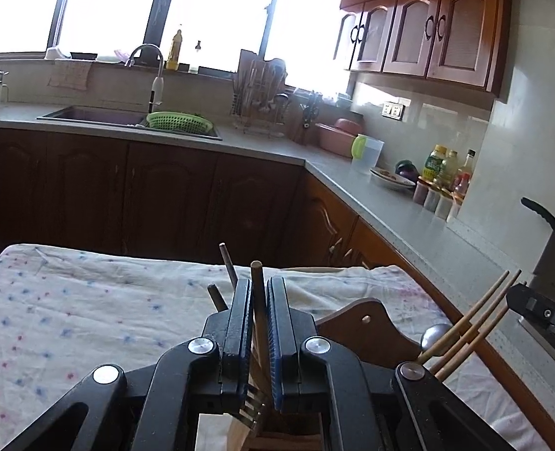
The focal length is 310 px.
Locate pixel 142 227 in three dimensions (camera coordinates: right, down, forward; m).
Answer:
(-0.558, 0.013, 1.196)

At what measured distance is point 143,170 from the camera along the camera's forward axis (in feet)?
3.603

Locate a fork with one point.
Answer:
(252, 406)

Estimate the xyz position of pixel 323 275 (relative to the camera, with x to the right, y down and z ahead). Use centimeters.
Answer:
(8.5, 9.2, 56.3)

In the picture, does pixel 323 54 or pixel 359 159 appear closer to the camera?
pixel 359 159

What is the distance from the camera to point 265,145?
4.356ft

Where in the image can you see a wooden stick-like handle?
(257, 281)

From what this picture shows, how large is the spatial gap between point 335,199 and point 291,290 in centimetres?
59.3

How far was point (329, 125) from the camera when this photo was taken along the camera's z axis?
5.357ft

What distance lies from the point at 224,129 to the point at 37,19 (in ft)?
4.780

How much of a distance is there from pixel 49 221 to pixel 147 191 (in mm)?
476

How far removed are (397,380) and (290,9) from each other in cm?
205.8

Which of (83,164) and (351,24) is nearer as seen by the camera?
(83,164)

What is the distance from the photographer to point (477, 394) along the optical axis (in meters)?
0.347

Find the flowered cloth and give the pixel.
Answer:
(46, 331)

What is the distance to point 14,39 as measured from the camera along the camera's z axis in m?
1.118

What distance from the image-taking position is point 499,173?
2.408ft

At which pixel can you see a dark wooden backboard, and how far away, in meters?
(366, 326), 0.207 meters

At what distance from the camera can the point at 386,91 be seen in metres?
1.613

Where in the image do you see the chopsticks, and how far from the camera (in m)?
(466,321), 0.201 m

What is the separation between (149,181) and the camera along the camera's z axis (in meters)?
1.125

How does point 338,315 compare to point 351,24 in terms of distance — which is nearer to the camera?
point 338,315
